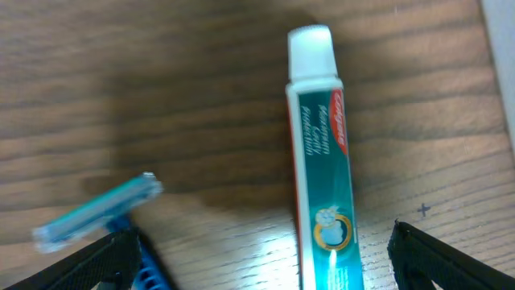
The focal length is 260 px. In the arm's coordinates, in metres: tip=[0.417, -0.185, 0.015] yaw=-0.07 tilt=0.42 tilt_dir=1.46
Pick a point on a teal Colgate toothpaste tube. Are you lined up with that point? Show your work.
Teal Colgate toothpaste tube: pixel (327, 234)
Where the gripper would land: (256, 218)
Gap right in the picture ≈ 0.027 m
Gap up in the picture ≈ 0.000 m
Picture right, in the arm's axes = (cos(yaw), sin(yaw)) = (cos(-0.07), sin(-0.07)) = (0.998, -0.070)
Picture up, in the arm's axes = (-sin(yaw), cos(yaw)) = (0.070, 0.998)
Move = gap right × picture right + gap up × picture up = 0.027 × (0.998, -0.070) + 0.000 × (0.070, 0.998) = (0.027, -0.002) m
Target = tip + move = (0.417, -0.185) + (0.027, -0.002) = (0.444, -0.187) m
Length of the move = √(0.027² + (-0.002)²) = 0.027 m
Lined up (within 0.02 m)? 0.027 ≥ 0.02, so no
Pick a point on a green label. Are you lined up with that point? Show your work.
Green label: pixel (336, 258)
Where the gripper would land: (256, 218)
Gap right in the picture ≈ 0.031 m
Gap up in the picture ≈ -0.010 m
Picture right, in the arm's axes = (cos(yaw), sin(yaw)) = (cos(-0.07), sin(-0.07)) = (0.998, -0.070)
Picture up, in the arm's axes = (-sin(yaw), cos(yaw)) = (0.070, 0.998)
Move = gap right × picture right + gap up × picture up = 0.031 × (0.998, -0.070) + (-0.010) × (0.070, 0.998) = (0.030, -0.012) m
Target = tip + move = (0.417, -0.185) + (0.030, -0.012) = (0.447, -0.197) m
Length of the move = √(0.030² + (-0.012)²) = 0.032 m
Lined up (within 0.02 m)? 0.032 ≥ 0.02, so no
